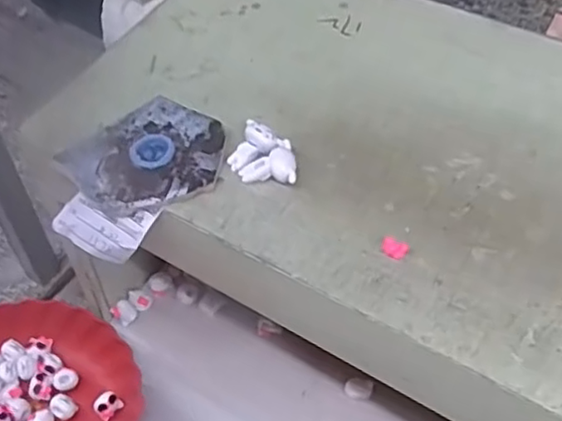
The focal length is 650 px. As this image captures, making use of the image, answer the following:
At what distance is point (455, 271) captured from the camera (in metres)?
0.392

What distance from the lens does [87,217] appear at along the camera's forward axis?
42.2cm

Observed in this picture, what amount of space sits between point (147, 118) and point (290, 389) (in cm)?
31.2

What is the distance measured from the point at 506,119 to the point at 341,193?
0.132 m

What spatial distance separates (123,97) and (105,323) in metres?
0.260

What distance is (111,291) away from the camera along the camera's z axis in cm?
66.3

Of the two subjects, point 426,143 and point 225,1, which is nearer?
point 426,143

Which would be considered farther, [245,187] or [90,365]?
[90,365]

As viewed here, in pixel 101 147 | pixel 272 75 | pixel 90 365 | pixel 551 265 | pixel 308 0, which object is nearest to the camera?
pixel 551 265

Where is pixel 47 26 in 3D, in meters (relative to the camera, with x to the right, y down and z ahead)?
(-0.380, -0.297, 1.058)

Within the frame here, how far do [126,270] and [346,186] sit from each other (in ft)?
1.074

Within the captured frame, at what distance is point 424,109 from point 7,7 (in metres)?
0.849

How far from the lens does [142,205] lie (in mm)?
418

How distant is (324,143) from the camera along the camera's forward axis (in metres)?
0.456

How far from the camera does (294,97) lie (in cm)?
49.2

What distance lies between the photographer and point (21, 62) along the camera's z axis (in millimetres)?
1017

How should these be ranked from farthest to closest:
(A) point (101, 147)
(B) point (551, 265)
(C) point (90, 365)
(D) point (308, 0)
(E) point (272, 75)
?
(C) point (90, 365) → (D) point (308, 0) → (E) point (272, 75) → (A) point (101, 147) → (B) point (551, 265)

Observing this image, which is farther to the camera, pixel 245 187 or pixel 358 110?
pixel 358 110

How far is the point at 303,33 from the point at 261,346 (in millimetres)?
304

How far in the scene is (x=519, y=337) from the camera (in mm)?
366

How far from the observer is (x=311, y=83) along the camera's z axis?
1.653ft

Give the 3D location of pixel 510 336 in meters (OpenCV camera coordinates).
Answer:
(0.125, 0.070, 0.366)

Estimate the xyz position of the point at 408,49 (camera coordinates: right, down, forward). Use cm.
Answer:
(9.4, -12.0, 52.8)
